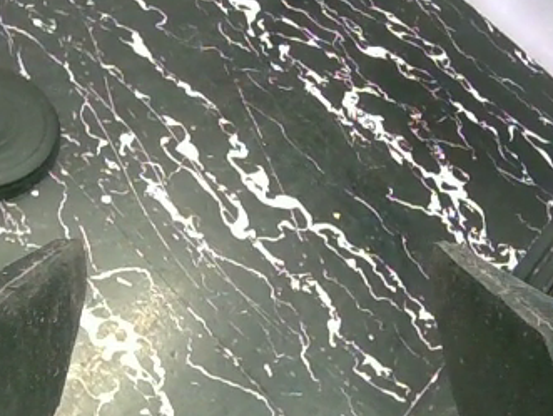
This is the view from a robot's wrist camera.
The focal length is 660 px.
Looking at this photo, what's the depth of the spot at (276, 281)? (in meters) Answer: Looks like 0.485 meters.
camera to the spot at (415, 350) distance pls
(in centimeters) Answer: About 49.8 centimeters.
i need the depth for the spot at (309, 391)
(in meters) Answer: 0.452 meters from the camera.
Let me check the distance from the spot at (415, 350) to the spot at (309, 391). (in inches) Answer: Just about 3.7 inches.
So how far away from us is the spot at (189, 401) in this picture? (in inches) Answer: About 16.6 inches.
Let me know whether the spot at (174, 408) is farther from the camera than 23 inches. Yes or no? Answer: no
